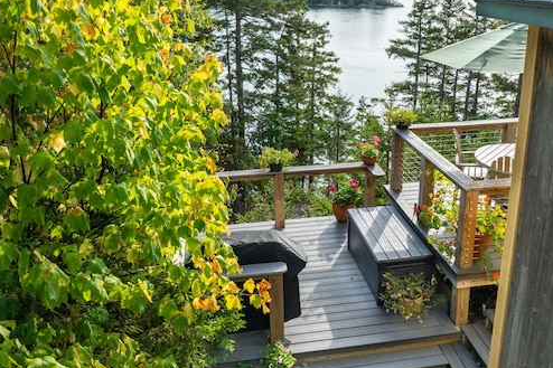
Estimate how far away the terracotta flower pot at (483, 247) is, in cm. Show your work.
Edges: (479, 233), (479, 258)
True size ≈ 26.4 cm
Apparent size = 258 − 233 = 25 px
Focal length ≈ 460 px
Distance from the camera = focal length × true size / apparent size = 460 × 26.4 / 25 = 485.8 cm
